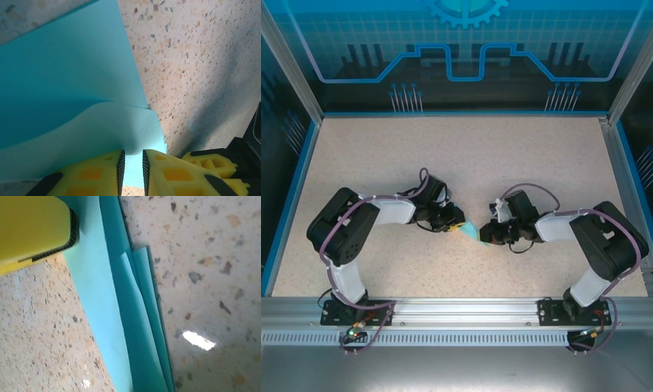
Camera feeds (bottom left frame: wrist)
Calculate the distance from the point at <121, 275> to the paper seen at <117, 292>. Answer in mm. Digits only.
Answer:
6
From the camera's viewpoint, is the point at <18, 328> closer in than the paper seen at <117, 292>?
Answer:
no
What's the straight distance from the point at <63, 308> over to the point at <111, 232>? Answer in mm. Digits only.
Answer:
56
